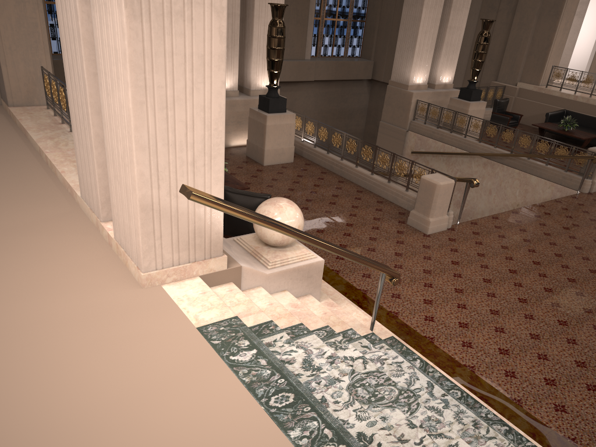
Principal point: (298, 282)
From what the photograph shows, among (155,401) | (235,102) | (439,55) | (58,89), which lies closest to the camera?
(155,401)

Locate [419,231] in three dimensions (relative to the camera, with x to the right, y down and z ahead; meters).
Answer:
(1.88, -0.79, 7.95)

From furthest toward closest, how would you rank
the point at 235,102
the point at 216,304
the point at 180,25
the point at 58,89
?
1. the point at 235,102
2. the point at 58,89
3. the point at 216,304
4. the point at 180,25

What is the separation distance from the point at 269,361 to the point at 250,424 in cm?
57

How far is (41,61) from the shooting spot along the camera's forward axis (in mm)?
7892

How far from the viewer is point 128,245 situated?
4.16 m

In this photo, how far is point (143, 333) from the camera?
3.54m

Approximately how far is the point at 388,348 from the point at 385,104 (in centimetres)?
1100

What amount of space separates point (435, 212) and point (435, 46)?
8105mm

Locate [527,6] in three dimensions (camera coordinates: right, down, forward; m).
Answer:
(6.77, -8.15, 15.13)

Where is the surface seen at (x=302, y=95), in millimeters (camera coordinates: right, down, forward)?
(193, -7298, 19990)

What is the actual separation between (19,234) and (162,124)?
203 cm

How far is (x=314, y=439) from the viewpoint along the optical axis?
2.86 meters

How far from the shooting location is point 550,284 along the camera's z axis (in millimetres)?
6800

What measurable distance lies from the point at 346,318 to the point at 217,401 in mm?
2329

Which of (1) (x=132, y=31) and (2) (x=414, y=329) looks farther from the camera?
(2) (x=414, y=329)

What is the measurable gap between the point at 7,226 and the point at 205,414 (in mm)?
3088

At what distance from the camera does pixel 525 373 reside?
5107mm

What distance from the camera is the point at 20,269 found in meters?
4.12

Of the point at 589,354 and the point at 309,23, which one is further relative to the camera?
the point at 309,23

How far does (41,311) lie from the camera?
366 centimetres

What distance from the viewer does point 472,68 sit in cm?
1267

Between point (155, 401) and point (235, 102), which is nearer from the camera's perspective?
point (155, 401)
